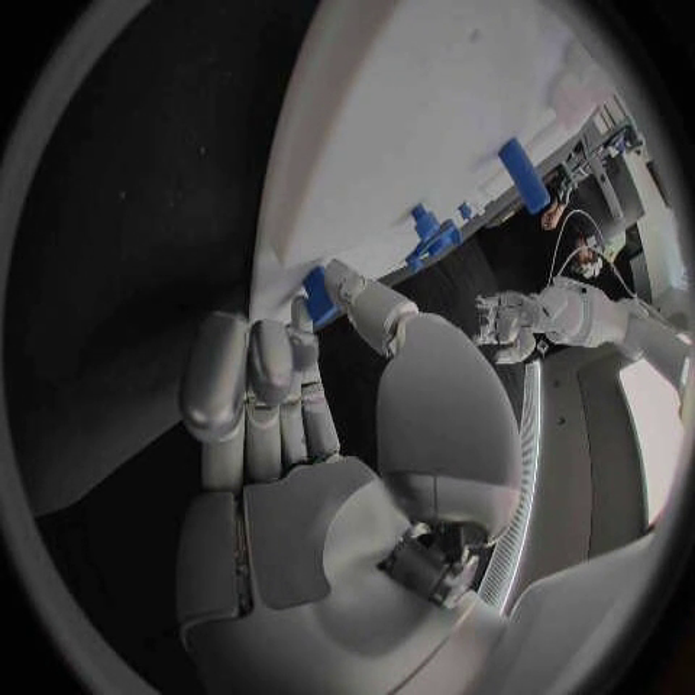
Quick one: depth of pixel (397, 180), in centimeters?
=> about 6.1 cm
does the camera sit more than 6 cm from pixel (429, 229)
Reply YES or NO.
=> YES
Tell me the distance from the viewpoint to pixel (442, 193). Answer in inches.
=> about 3.9 in
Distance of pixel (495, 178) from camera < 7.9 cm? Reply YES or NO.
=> NO
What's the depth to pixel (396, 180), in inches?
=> about 2.4 in
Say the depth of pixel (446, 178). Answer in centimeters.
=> about 8.2 cm
